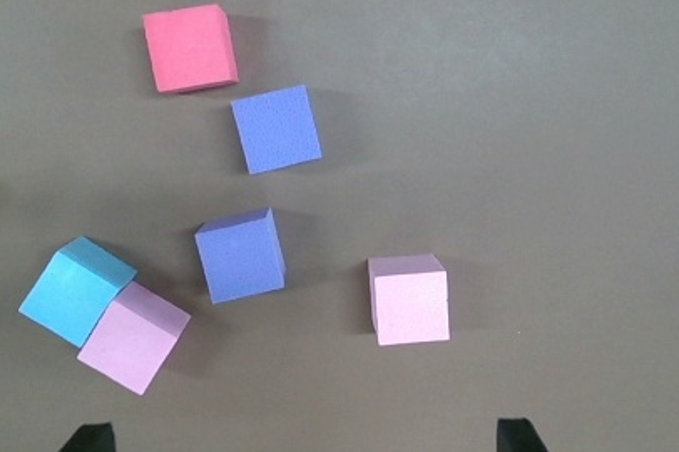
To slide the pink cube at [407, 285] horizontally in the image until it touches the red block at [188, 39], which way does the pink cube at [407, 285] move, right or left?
Left.

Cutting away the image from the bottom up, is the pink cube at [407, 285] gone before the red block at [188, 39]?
Yes.

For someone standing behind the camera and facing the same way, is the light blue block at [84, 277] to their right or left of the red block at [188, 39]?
Left.

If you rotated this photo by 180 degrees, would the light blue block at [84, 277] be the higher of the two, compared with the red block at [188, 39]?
Yes.

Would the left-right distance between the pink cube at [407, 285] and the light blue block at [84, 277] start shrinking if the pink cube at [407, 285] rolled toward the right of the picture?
No.

